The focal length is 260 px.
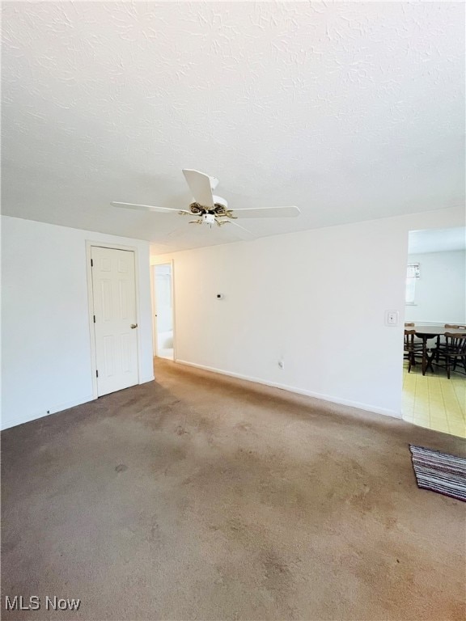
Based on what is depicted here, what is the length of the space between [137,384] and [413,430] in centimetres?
375

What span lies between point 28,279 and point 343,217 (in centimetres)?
373

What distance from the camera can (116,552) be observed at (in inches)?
59.0

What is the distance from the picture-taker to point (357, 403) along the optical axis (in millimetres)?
3301

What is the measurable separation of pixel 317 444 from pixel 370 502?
715 mm

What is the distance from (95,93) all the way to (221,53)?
23.4 inches

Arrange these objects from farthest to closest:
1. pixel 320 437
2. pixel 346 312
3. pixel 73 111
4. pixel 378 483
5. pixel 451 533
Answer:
pixel 346 312
pixel 320 437
pixel 378 483
pixel 451 533
pixel 73 111

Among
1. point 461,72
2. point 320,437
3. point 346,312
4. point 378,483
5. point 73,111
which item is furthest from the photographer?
point 346,312

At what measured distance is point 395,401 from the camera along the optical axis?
3.05m

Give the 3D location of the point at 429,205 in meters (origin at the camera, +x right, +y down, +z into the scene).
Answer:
(1.98, -1.05, 2.60)

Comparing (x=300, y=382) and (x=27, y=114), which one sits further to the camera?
(x=300, y=382)

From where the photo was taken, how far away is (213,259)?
15.2ft

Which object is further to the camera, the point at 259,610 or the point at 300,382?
the point at 300,382

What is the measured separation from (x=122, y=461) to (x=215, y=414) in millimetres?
1143

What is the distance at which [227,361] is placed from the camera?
460 centimetres

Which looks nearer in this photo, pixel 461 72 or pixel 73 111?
pixel 461 72

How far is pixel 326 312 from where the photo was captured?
3.47m

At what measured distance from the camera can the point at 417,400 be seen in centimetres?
359

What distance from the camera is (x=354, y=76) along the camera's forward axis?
3.54 feet

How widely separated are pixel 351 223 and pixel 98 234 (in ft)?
11.1

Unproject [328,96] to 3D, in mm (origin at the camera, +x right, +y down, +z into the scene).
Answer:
(439, -979, 1181)

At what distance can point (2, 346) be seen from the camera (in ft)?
9.25

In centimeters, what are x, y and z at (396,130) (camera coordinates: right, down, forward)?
(89, -98, 141)
